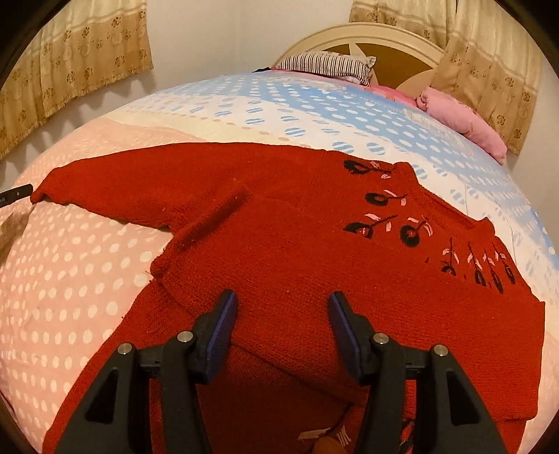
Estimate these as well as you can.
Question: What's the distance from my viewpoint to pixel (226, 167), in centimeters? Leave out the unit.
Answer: 19.7

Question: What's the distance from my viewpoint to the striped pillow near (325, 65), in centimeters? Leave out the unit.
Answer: 99.4

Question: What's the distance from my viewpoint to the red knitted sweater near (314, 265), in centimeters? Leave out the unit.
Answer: 12.9

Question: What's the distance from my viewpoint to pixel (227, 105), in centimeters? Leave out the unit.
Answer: 35.8

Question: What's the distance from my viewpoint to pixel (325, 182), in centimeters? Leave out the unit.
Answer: 19.6

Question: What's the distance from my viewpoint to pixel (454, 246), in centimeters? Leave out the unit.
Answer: 16.1

